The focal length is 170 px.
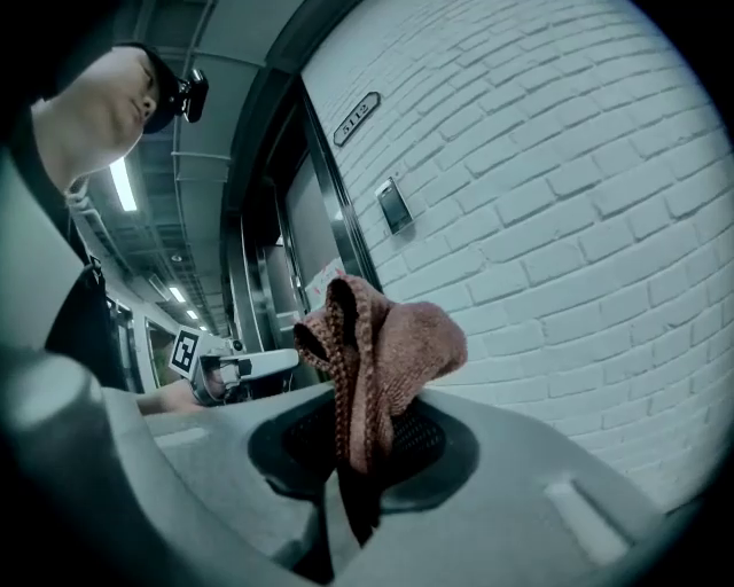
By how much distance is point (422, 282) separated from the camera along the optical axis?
1.441 feet

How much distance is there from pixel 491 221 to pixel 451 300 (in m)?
0.200

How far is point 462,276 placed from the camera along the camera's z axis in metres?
0.366

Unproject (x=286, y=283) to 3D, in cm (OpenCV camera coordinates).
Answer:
(-104.2, -11.0, 206.5)

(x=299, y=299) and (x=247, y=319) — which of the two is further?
(x=247, y=319)

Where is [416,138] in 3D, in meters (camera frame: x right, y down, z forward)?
(0.135, -0.432, 0.380)

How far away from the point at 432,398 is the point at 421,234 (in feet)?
1.362

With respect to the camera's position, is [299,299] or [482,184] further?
[299,299]

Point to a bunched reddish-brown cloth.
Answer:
(396, 345)

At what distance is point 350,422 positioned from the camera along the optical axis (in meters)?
0.067

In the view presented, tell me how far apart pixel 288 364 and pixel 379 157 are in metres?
0.610

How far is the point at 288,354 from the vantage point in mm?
202

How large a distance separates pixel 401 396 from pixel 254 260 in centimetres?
257.2

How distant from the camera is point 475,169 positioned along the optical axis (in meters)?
0.304

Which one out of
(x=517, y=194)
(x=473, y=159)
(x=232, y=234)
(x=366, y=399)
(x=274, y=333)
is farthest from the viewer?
(x=232, y=234)

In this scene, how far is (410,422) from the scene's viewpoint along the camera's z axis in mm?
75

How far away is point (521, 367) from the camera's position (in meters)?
0.288

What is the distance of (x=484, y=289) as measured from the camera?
1.103 feet
